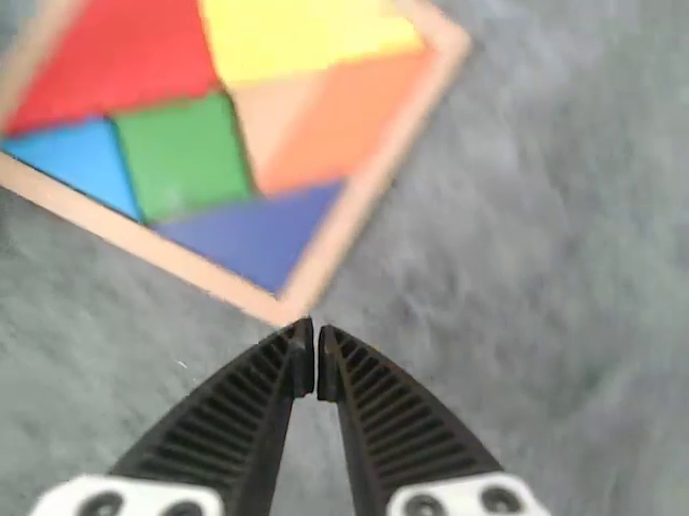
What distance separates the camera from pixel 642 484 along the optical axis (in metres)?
0.196

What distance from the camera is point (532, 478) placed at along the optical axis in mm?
191

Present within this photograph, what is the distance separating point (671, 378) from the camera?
0.193 meters

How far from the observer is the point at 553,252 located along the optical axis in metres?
0.184

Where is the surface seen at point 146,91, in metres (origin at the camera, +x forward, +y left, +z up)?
(0.153, 0.060, 0.050)

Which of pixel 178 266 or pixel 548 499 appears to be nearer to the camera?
pixel 178 266

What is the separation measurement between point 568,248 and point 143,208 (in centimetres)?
15.2

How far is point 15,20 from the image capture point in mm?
157

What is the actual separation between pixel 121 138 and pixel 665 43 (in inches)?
7.68

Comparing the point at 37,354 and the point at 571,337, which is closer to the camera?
the point at 37,354

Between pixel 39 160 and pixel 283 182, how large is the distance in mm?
77

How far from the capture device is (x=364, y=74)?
0.526 ft

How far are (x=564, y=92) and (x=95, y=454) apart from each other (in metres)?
0.210

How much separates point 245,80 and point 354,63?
1.40 inches

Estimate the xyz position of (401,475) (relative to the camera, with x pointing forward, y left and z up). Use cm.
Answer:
(8.0, -1.0, -3.7)

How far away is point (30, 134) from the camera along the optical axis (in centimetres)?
15.4

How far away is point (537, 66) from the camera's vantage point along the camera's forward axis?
0.574 feet

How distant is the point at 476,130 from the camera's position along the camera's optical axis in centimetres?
17.5

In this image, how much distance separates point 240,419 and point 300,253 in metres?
0.080

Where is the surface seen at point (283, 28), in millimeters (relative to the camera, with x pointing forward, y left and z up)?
(156, 18, 71)
